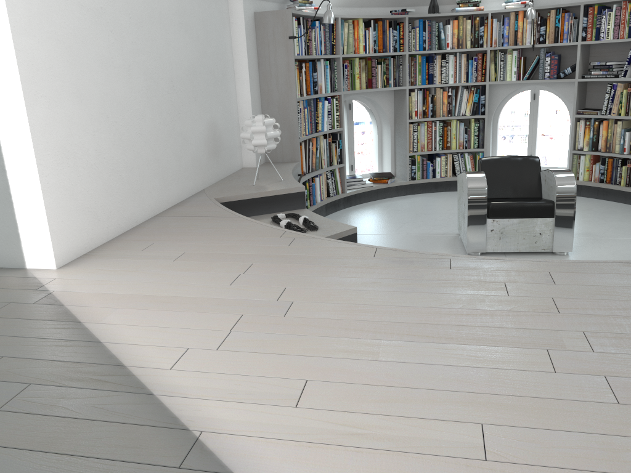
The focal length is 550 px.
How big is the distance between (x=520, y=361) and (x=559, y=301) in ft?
1.60

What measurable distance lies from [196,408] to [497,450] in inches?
30.1

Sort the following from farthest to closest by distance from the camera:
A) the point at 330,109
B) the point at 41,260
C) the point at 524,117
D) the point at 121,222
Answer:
the point at 524,117 → the point at 330,109 → the point at 121,222 → the point at 41,260

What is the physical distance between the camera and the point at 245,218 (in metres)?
3.31

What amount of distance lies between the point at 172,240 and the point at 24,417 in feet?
5.07

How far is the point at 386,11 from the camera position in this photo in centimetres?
631

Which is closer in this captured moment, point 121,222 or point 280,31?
point 121,222

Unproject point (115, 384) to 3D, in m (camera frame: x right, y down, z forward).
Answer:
(-0.58, 0.48, 1.60)

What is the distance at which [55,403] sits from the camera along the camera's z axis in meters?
1.52

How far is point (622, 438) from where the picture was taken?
1262mm

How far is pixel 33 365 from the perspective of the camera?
1726 mm

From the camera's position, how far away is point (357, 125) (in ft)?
87.1

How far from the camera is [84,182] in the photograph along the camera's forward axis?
2794 mm

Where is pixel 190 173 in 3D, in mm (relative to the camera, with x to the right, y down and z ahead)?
(-910, -336, 3982)

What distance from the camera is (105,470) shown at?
4.09 feet

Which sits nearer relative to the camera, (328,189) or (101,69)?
(101,69)

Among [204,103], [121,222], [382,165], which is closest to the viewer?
[121,222]

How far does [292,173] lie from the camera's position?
15.7ft

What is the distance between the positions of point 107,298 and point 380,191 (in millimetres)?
4559

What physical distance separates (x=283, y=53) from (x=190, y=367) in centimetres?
382

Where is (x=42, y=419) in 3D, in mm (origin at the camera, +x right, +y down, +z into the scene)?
(-723, 529, 1447)

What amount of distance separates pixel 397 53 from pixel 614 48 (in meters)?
2.28

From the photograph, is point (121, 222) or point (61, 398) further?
point (121, 222)
